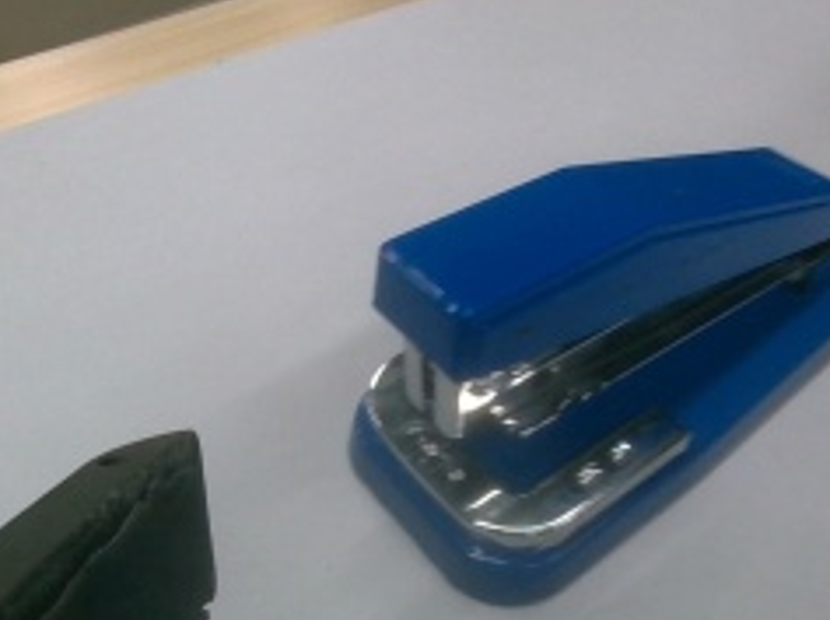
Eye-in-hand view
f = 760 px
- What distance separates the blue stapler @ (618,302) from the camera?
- About 12.8 cm from the camera.
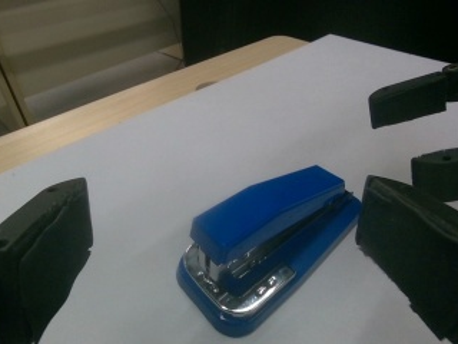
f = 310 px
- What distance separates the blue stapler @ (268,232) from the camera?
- About 15.7 cm from the camera.
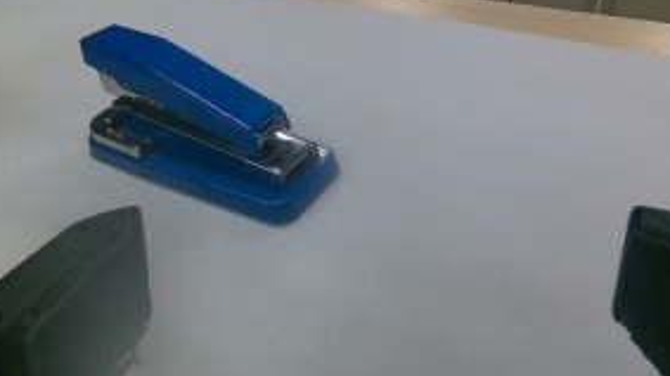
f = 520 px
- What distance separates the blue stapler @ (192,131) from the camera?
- About 24.2 cm from the camera.
